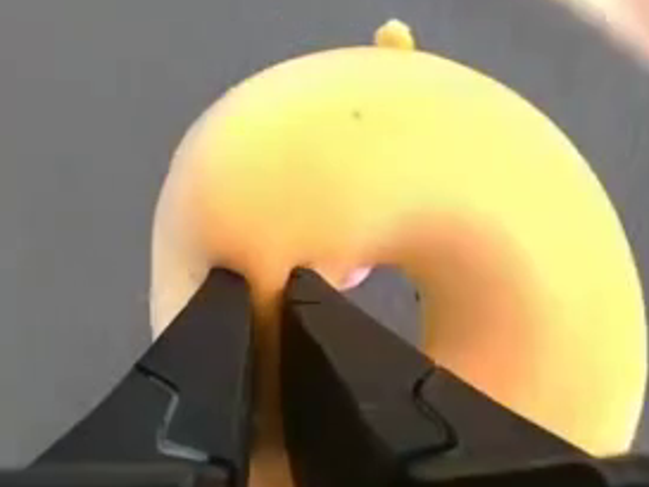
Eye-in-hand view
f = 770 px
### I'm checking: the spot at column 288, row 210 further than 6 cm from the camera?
Yes.

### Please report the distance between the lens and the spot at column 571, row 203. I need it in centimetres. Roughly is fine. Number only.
12

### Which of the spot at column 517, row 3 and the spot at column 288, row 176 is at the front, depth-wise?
spot at column 288, row 176

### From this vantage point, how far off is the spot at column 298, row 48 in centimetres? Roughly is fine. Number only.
24

